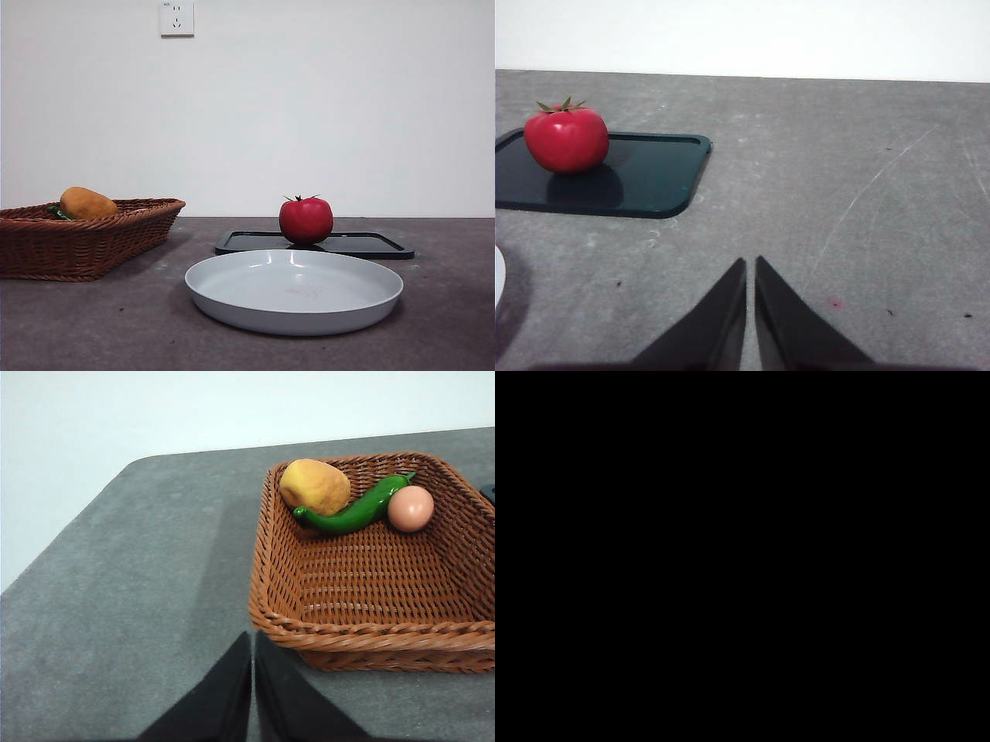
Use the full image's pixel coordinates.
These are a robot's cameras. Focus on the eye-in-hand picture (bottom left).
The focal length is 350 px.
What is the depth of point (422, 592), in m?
0.29
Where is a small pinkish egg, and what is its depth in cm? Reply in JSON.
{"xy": [409, 508], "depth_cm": 34.5}
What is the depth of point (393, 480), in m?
0.39
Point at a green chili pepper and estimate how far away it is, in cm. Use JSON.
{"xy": [357, 510], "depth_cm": 36.8}
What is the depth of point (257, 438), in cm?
69.4
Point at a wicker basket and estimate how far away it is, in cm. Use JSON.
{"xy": [347, 637], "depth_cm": 19.4}
